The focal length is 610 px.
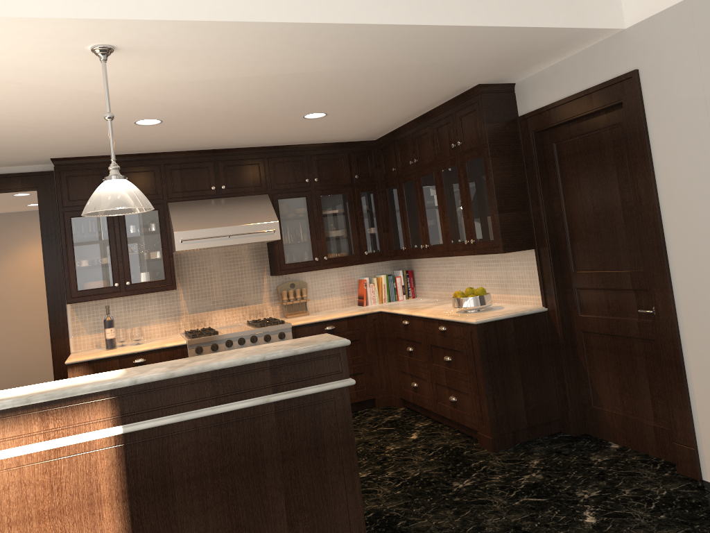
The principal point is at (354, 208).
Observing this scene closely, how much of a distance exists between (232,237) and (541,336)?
2.72 metres

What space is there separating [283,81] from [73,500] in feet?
8.14

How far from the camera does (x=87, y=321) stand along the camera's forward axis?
216 inches

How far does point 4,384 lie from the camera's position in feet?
27.1

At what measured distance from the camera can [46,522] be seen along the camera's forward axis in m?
2.38

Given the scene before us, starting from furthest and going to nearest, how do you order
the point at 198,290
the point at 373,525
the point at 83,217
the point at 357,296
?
the point at 357,296, the point at 198,290, the point at 83,217, the point at 373,525

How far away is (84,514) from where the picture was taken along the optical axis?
2.43m

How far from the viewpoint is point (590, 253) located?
4.17 metres

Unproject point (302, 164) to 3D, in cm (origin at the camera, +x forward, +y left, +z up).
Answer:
(605, 52, 43)

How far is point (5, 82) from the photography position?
126 inches

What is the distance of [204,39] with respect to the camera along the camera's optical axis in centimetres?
294

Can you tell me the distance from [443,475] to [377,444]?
0.87m

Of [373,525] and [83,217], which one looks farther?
[83,217]

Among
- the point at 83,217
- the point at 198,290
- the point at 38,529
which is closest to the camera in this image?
the point at 38,529

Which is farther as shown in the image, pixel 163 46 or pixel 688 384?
pixel 688 384

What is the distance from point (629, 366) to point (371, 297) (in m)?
2.84

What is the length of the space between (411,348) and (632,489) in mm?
2234

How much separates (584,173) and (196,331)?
360 centimetres

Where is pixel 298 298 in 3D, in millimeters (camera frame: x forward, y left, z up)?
(6077, 561, -894)

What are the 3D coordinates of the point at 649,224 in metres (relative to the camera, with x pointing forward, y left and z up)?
(3.56, -1.71, -0.09)

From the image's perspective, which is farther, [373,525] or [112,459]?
[373,525]

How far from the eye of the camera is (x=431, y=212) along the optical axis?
5.40 metres

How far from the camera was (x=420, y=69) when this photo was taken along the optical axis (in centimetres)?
393
